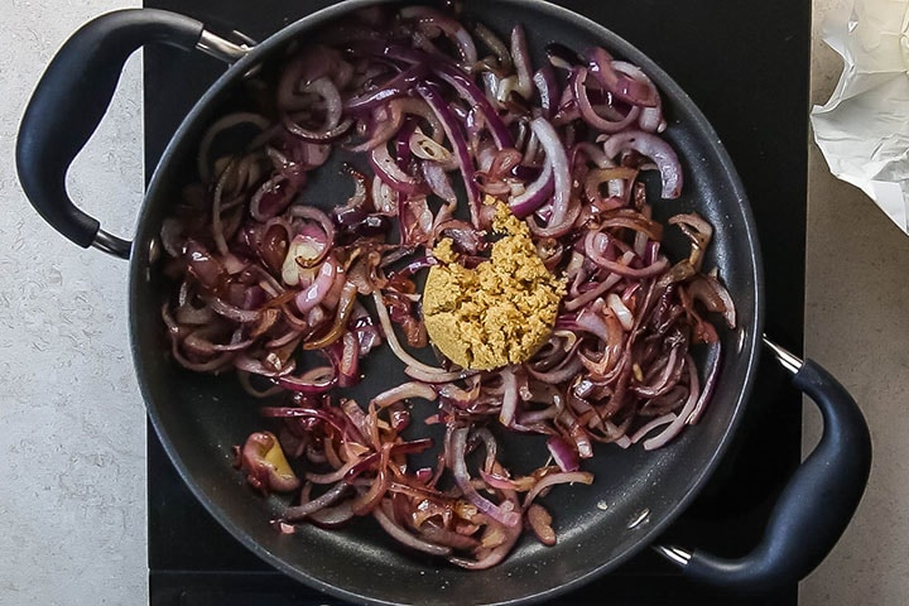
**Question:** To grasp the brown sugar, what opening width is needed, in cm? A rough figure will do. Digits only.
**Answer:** 7

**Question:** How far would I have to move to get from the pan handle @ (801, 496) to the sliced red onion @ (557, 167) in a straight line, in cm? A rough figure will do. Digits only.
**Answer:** 20

